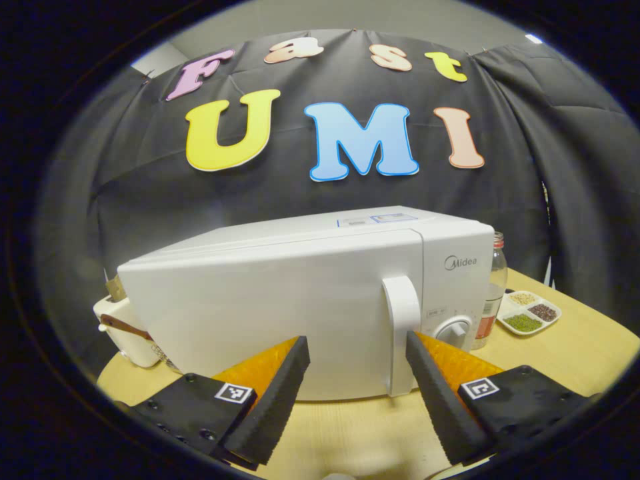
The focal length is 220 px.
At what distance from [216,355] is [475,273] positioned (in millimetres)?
294

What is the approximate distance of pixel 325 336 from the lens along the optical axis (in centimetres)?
17.6

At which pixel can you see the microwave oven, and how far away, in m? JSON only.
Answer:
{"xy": [301, 299], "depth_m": 0.167}

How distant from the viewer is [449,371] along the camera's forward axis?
75 millimetres

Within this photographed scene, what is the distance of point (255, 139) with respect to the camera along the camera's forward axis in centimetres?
59.2

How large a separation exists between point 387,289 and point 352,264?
3.5cm

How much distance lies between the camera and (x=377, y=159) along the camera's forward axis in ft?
2.07

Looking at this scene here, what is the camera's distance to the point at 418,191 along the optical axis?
0.65 m

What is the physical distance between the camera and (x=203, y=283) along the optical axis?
16.8cm

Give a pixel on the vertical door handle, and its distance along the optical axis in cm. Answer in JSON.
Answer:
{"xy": [402, 333], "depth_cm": 13.6}

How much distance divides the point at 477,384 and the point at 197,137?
863 mm

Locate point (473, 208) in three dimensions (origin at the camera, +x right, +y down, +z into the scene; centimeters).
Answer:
(56.7, -14.1, 64.0)

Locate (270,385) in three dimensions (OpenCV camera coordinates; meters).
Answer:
(-0.029, 0.082, 0.083)

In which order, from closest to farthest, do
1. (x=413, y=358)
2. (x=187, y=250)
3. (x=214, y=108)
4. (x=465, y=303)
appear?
(x=413, y=358)
(x=465, y=303)
(x=187, y=250)
(x=214, y=108)

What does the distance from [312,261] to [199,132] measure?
2.425ft

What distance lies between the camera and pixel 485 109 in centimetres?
58.2

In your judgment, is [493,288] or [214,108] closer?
[493,288]

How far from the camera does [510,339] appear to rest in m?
0.25

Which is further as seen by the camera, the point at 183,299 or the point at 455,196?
the point at 455,196
